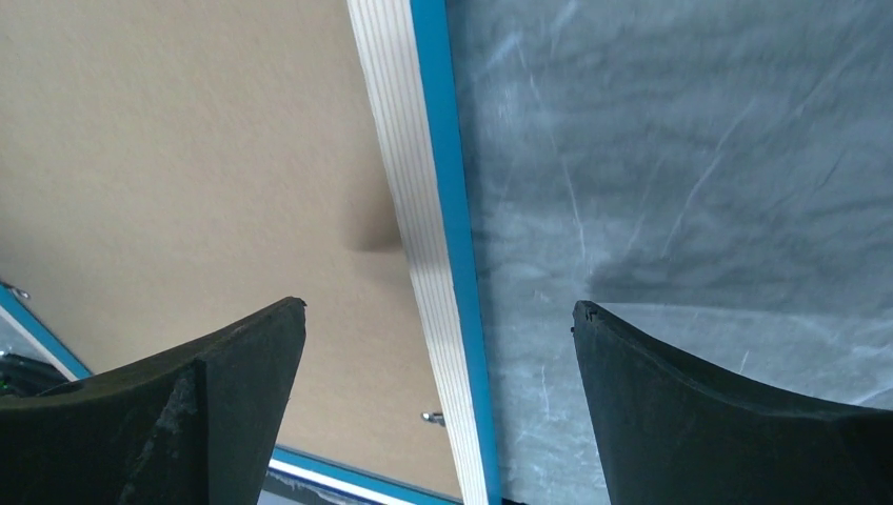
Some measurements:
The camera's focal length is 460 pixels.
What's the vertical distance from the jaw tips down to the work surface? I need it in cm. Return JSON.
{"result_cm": 2.0}

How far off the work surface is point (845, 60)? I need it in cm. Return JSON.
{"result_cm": 0.0}

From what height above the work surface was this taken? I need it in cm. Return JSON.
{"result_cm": 11.5}

